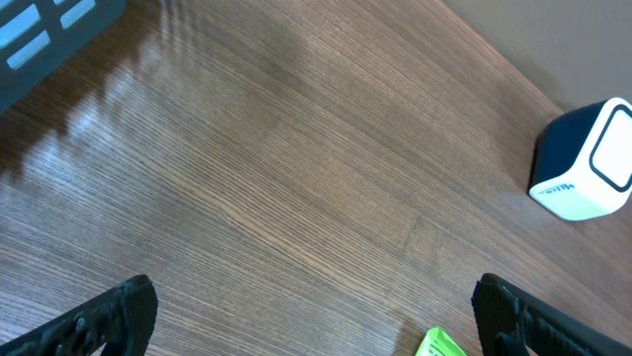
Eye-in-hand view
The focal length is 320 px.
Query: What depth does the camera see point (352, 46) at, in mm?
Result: Approximately 336 millimetres.
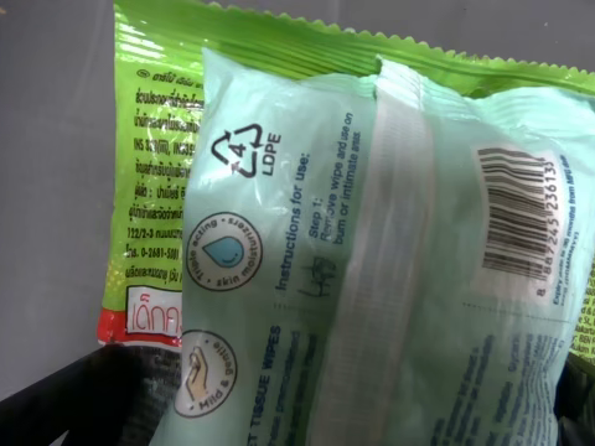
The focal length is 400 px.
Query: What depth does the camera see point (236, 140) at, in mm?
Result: Approximately 71 millimetres.
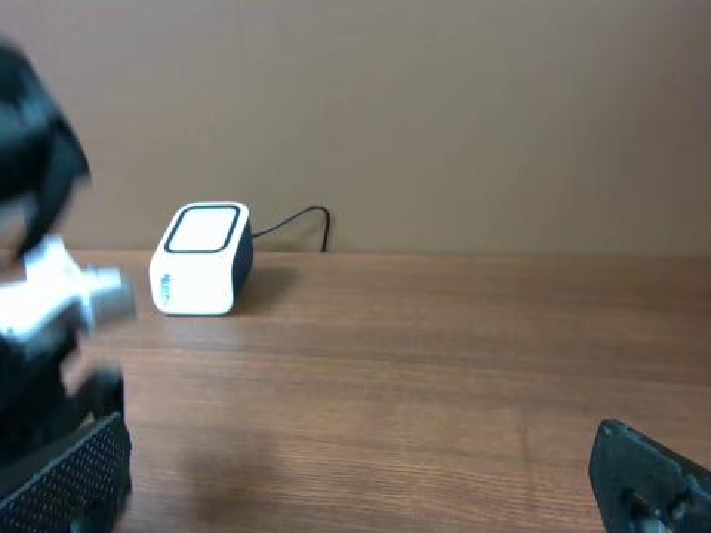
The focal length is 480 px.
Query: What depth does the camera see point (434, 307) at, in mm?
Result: Approximately 503 millimetres.
